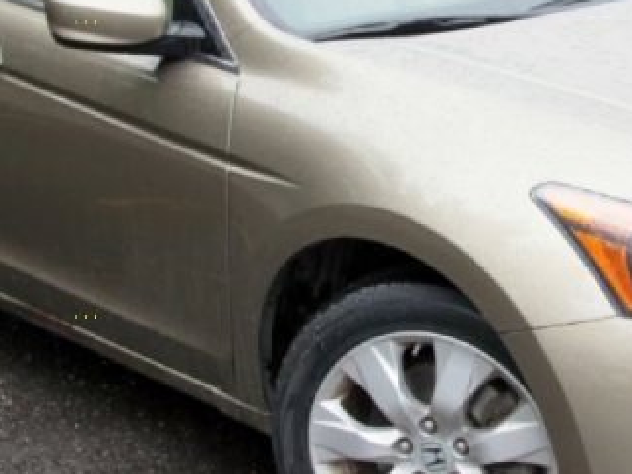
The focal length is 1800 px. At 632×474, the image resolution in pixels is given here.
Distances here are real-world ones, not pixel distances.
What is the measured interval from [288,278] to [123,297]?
596 mm

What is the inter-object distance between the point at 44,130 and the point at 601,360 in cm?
175

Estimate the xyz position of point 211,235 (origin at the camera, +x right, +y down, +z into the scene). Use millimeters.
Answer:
(-222, -4, 3889)

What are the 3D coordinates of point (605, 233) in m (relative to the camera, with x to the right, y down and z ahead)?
(0.51, -0.01, 3.16)

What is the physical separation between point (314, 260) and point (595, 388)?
83cm

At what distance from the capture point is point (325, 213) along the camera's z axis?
3571mm

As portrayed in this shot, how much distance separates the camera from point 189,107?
3919mm

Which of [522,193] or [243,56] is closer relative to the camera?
[522,193]

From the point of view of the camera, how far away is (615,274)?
313 centimetres

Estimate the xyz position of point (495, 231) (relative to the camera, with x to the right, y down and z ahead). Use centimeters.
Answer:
(33, -1, 326)

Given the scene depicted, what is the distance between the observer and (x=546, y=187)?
10.7ft

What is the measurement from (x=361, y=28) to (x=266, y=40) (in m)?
0.22

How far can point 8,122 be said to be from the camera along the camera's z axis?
4459 millimetres

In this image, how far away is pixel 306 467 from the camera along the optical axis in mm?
3694

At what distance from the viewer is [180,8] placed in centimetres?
405

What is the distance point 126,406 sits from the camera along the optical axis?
15.5 feet

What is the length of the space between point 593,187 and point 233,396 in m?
1.11

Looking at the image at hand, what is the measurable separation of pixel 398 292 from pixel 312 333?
0.23 m

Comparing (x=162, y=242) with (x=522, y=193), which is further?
(x=162, y=242)

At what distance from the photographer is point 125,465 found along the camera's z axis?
436 cm
